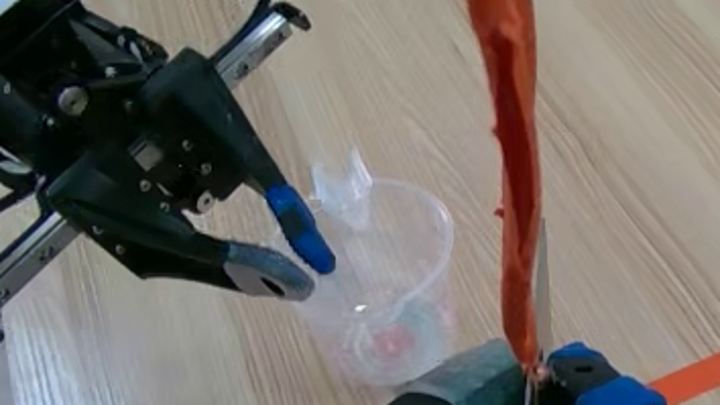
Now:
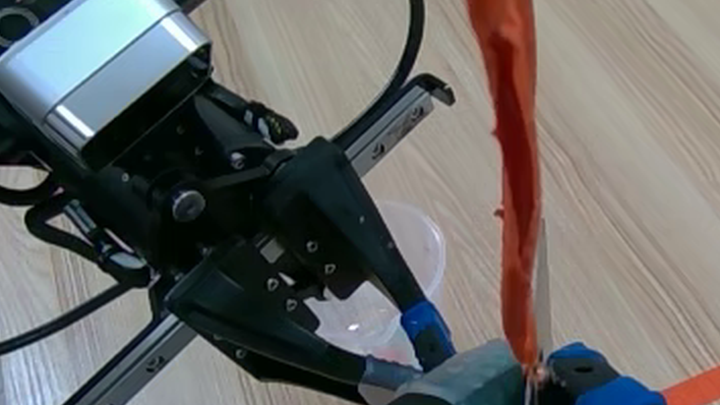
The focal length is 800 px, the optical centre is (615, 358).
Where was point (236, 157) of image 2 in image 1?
moved
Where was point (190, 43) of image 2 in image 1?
moved
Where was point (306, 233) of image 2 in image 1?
moved
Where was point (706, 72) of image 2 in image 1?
[716, 52]
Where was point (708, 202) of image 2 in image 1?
[718, 183]
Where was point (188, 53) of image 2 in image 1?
moved
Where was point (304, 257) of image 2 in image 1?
moved
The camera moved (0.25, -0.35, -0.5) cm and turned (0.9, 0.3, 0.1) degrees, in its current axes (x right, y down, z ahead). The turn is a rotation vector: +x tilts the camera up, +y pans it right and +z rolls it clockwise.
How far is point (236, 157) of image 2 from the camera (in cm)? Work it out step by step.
In image 1: it moved, so can't triangulate
Depth by eye ≈ 26.1 cm
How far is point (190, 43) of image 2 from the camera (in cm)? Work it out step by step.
In image 1: it moved, so can't triangulate
Depth by eye ≈ 23.4 cm
